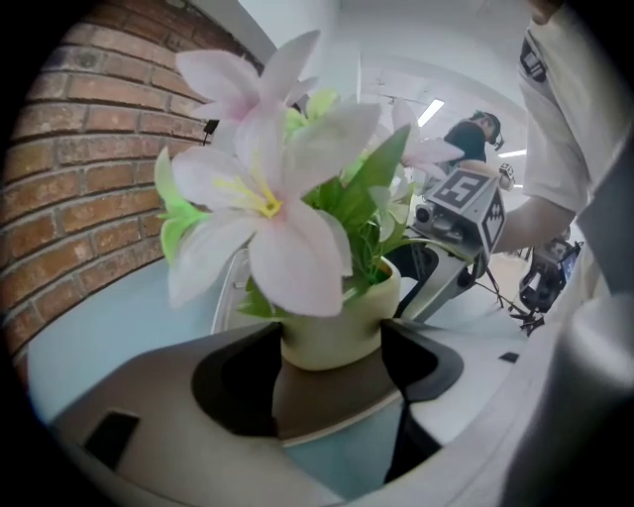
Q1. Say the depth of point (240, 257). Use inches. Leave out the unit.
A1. 11

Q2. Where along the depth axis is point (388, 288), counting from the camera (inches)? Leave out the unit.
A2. 4

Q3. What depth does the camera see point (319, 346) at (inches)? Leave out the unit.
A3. 4

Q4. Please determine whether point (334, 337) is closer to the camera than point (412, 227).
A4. Yes

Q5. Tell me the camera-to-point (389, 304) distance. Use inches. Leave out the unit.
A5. 4

